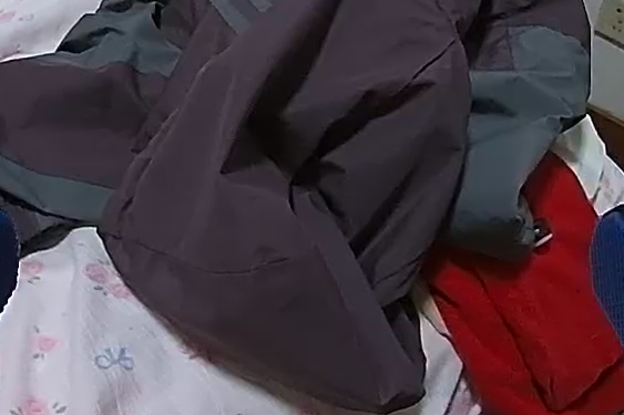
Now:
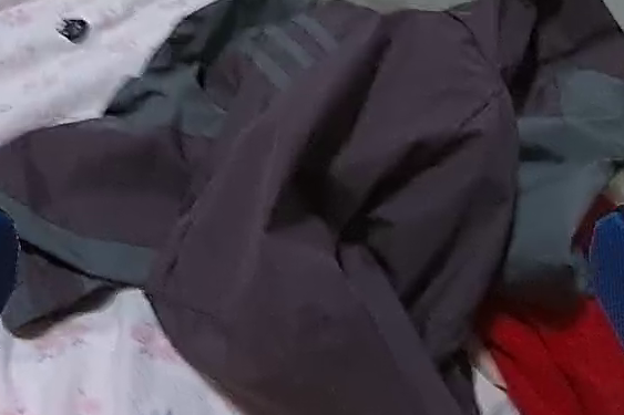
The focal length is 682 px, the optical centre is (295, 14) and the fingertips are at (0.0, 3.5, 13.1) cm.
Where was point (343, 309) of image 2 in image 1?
[295, 253]
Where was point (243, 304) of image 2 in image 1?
[197, 245]
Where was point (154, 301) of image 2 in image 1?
[108, 239]
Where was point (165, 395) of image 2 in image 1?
[119, 334]
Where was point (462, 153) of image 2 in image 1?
[414, 102]
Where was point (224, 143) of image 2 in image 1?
[180, 83]
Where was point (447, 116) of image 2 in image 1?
[401, 66]
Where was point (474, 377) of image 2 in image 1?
[420, 324]
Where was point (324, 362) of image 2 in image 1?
[275, 305]
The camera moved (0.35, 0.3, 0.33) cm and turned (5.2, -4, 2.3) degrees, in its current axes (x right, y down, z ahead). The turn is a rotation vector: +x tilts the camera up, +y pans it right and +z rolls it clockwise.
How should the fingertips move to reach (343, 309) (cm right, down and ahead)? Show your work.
Same point in image 1: (295, 253)
Lens distortion: too large to triangulate
Estimated depth ≈ 23.8 cm
Right of the camera ≈ 1.8 cm
Down from the camera ≈ 11.1 cm
Offset = (right, down, depth) − fingertips = (1.8, 11.1, 23.8) − (0.0, 3.5, 13.1) = (1.8, 7.6, 10.7) cm
Between the fingers? no
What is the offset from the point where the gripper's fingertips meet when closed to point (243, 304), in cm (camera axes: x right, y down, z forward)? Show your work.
Same point in image 1: (197, 245)
Lens distortion: too large to triangulate
Estimated depth ≈ 25.4 cm
Right of the camera ≈ -2.1 cm
Down from the camera ≈ 11.6 cm
Offset = (right, down, depth) − fingertips = (-2.1, 11.6, 25.4) − (0.0, 3.5, 13.1) = (-2.1, 8.1, 12.3) cm
Between the fingers? no
